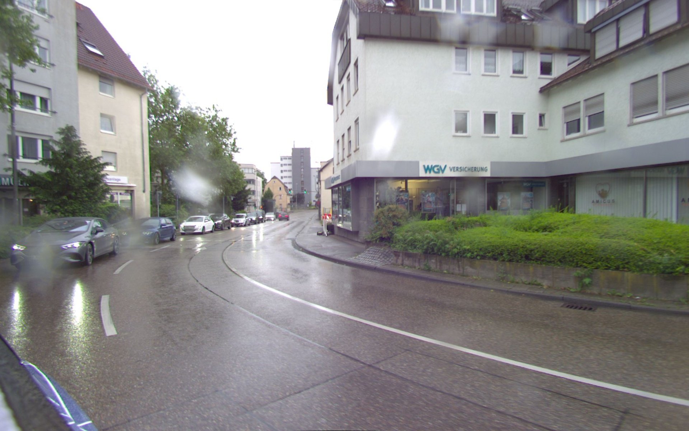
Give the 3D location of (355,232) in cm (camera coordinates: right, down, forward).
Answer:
(82, 92, 1800)

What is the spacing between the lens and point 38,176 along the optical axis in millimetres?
17753

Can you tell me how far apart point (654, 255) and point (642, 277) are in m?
0.42

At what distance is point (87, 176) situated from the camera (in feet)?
59.7

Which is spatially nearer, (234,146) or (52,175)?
(52,175)

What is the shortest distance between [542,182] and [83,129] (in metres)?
28.6

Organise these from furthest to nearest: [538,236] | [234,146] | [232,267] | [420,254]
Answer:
1. [234,146]
2. [232,267]
3. [420,254]
4. [538,236]

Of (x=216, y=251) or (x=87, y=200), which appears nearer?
(x=216, y=251)

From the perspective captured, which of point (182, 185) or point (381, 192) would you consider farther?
point (182, 185)

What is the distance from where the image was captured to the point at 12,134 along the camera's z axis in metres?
15.6

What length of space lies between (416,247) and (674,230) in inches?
222

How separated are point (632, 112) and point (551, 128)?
3933 mm

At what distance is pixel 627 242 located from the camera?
6.57 metres

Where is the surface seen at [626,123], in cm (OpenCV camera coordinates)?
(1064, -327, 1328)

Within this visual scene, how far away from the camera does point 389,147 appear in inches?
623

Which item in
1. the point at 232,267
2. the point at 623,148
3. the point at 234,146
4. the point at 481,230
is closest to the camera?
the point at 481,230

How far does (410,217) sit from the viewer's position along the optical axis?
11.8 meters

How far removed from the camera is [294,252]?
1541 centimetres

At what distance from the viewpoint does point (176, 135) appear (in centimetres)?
3469

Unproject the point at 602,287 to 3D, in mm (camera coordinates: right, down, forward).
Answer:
(4969, 1344, 6752)

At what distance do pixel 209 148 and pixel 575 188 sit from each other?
1394 inches

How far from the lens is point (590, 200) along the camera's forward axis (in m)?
15.1

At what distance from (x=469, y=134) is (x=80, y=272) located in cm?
1555
